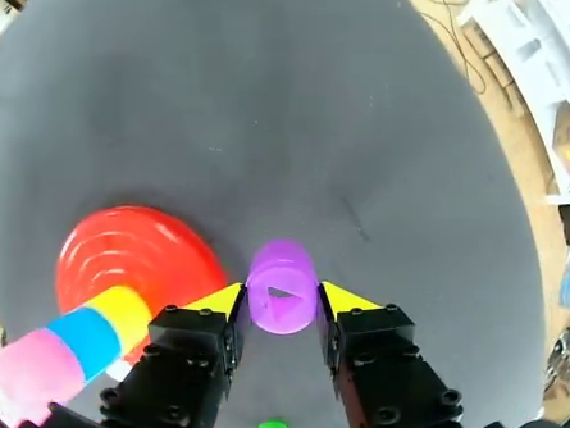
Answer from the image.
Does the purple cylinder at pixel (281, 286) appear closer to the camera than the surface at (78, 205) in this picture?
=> yes
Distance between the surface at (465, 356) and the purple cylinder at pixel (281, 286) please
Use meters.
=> 0.275 m
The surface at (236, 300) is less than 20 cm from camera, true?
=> yes
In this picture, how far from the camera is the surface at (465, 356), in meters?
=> 0.228 m
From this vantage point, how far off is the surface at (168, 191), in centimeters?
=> 21.0 cm
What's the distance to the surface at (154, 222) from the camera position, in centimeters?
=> 18.9 cm
